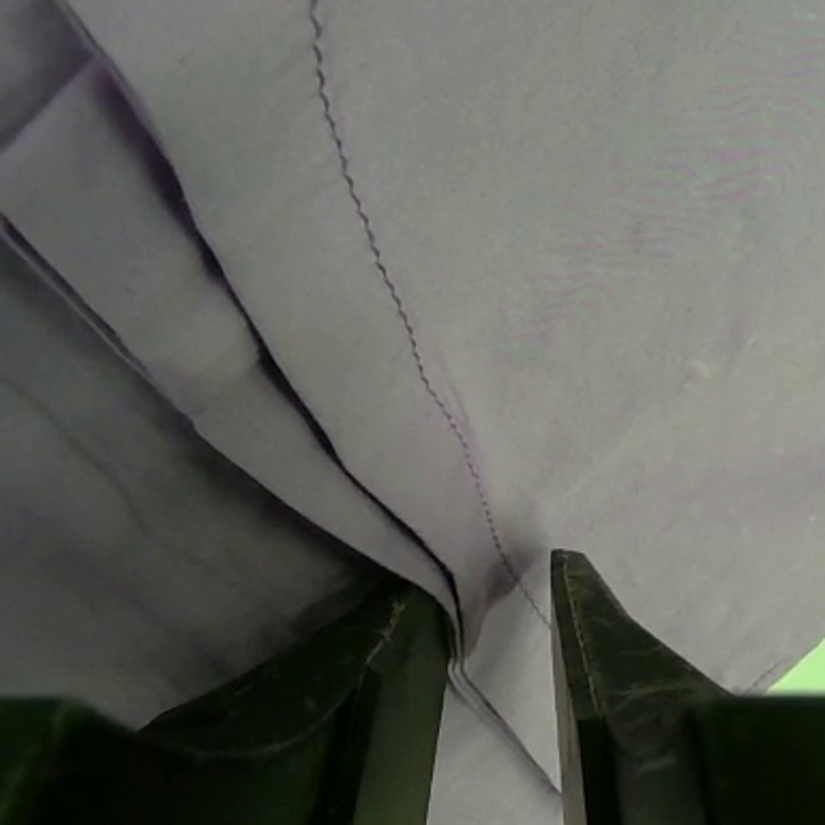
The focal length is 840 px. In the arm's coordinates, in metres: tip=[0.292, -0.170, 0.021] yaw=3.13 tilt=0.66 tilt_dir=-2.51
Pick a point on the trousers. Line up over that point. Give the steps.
Trousers: at (714, 211)
Going straight down, the gripper lands at: (474, 548)
Error right in the image: about 0.049 m
Error up in the image: about 0.055 m
Image right, in the arm's axes = (cos(yaw), sin(yaw)) = (cos(3.13), sin(3.13)) = (-1.000, 0.012)
Image up, in the arm's axes = (-sin(yaw), cos(yaw)) = (-0.012, -1.000)
Move = error right * image right + error up * image up = 0.049 * (-1.000, 0.012) + 0.055 * (-0.012, -1.000) = (-0.050, -0.054) m
Target = tip + move = (0.292, -0.170) + (-0.050, -0.054) = (0.242, -0.224) m
Length of the move = sqrt((-0.050)^2 + (-0.054)^2) = 0.074 m
Lined up before the move (within 0.02 m)? 0.074 >= 0.02, so no
